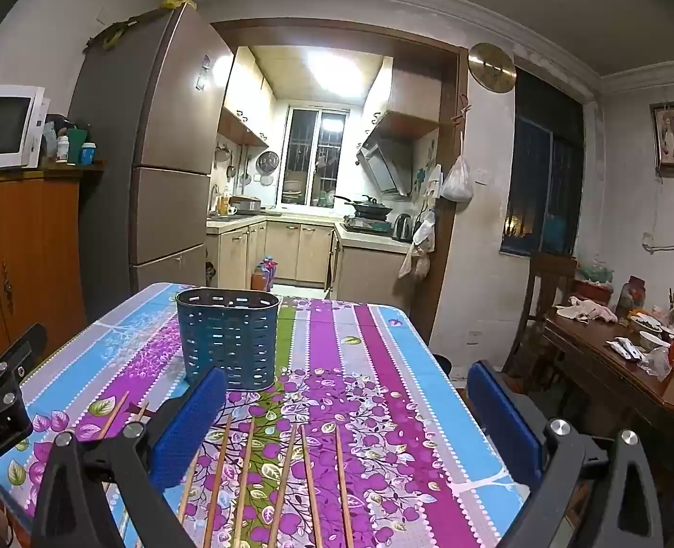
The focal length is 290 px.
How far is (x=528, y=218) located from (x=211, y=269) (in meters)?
2.16

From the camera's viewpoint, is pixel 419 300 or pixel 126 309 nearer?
pixel 126 309

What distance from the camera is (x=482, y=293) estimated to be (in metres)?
1.65

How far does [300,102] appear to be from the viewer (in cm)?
333.8

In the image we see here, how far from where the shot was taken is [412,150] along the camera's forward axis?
7.538 ft

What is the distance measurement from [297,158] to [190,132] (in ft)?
8.96

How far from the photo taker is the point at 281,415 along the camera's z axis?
37.1 cm

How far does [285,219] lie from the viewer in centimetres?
325.4

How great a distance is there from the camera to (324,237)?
3.27 m

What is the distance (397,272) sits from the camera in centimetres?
188.4

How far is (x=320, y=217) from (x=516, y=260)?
2.33m

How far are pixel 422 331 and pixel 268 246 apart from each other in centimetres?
212.5

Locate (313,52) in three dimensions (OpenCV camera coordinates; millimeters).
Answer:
(-220, -1928, 1990)

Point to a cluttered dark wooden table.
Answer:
(640,371)

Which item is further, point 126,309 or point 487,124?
point 487,124

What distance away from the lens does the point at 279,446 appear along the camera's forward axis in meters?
0.31

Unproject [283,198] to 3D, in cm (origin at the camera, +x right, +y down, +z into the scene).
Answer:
(-70.1, -99.8, 371.4)

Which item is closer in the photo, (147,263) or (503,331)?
(147,263)
